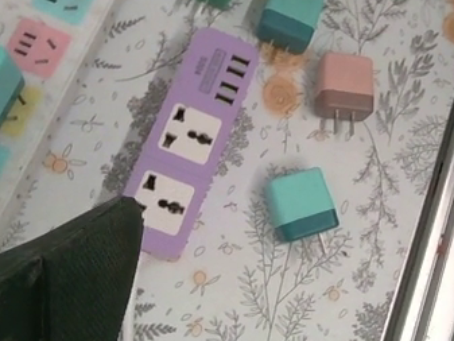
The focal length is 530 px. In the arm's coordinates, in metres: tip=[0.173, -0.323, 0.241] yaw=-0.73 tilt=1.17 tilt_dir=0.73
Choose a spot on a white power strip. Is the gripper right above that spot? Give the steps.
White power strip: at (46, 3)
Spot straight below the gripper: (223, 260)
Offset right in the image: about -0.127 m
Offset up in the image: about 0.161 m
Image right, in the arm's axes = (cos(yaw), sin(yaw)) = (cos(-0.73), sin(-0.73)) = (0.745, -0.667)
Image up, in the arm's axes = (-sin(yaw), cos(yaw)) = (0.667, 0.745)
Move = offset right * image right + offset up * image up = -0.127 * (0.745, -0.667) + 0.161 * (0.667, 0.745) = (0.013, 0.205) m
New position = tip + move = (0.173, -0.323) + (0.013, 0.205) = (0.186, -0.118) m
Length of the move = sqrt(0.013^2 + 0.205^2) = 0.205 m
Lined up (within 0.02 m)? 0.205 >= 0.02, so no
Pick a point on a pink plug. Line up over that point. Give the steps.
Pink plug: at (345, 80)
Spot straight below the gripper: (223, 260)
Offset right in the image: about 0.084 m
Offset up in the image: about 0.131 m
Image right, in the arm's axes = (cos(yaw), sin(yaw)) = (cos(-0.73), sin(-0.73)) = (0.745, -0.667)
Image up, in the arm's axes = (-sin(yaw), cos(yaw)) = (0.667, 0.745)
Move = offset right * image right + offset up * image up = 0.084 * (0.745, -0.667) + 0.131 * (0.667, 0.745) = (0.150, 0.042) m
New position = tip + move = (0.173, -0.323) + (0.150, 0.042) = (0.323, -0.281) m
Length of the move = sqrt(0.150^2 + 0.042^2) = 0.156 m
Lined up already (within 0.02 m)? 0.156 >= 0.02, so no
